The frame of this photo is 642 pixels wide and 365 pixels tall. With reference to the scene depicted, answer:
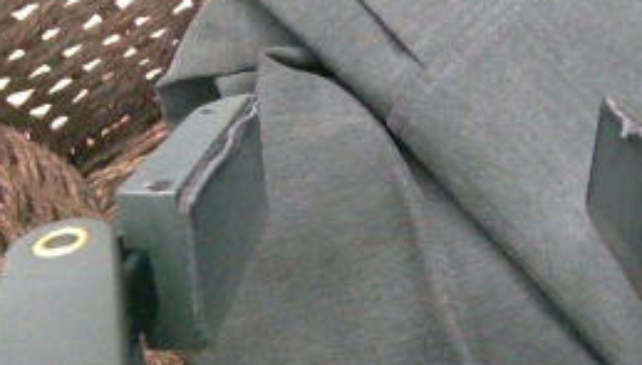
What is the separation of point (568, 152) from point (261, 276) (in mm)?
91

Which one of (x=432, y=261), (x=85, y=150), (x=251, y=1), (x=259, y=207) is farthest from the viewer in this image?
(x=85, y=150)

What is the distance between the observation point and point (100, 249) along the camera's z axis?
0.075m

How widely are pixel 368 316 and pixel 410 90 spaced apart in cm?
6.2

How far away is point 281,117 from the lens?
0.490ft

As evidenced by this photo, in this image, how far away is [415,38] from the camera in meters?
0.150

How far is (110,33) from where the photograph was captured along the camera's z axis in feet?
0.643

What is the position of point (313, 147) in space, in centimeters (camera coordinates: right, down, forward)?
(-0.2, -0.9, 14.6)

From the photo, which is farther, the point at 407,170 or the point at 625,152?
the point at 407,170

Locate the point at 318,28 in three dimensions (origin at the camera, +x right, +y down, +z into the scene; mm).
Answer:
(0, -46, 158)

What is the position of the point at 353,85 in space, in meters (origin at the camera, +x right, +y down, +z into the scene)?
(0.010, -0.028, 0.155)

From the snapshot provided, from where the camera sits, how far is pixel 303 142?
0.479ft

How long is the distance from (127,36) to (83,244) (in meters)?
0.143

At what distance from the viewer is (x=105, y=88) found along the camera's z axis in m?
0.215

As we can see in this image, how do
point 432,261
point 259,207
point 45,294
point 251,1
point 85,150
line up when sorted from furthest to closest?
point 85,150
point 251,1
point 432,261
point 259,207
point 45,294

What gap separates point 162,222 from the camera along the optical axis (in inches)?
2.95

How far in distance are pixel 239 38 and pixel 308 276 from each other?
8.0cm

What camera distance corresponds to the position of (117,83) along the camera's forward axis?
21.6cm

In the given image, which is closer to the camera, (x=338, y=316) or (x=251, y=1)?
(x=338, y=316)

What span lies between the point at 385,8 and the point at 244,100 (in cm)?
7.1

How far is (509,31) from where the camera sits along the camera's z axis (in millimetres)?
147

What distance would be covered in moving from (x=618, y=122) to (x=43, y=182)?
0.174 metres

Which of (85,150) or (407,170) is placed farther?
(85,150)
